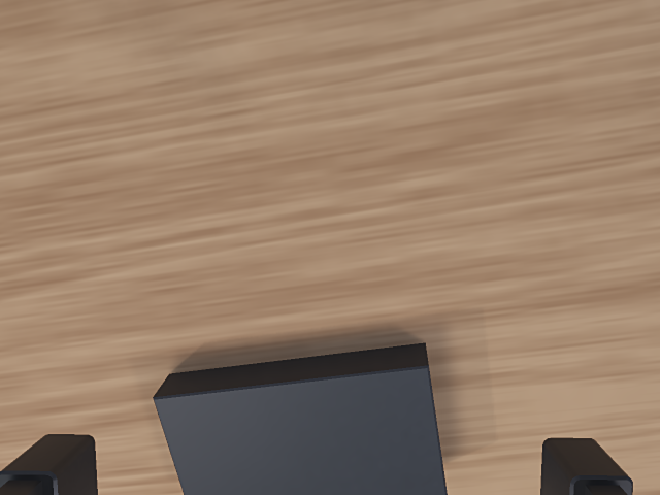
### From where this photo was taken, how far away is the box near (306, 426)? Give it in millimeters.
240 millimeters

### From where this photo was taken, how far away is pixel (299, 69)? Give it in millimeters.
214 millimeters

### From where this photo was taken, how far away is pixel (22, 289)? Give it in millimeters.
256 millimeters

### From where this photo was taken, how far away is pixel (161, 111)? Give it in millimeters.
225 millimeters

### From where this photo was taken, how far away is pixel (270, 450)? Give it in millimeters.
246 millimeters

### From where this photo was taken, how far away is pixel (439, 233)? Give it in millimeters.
229 millimeters

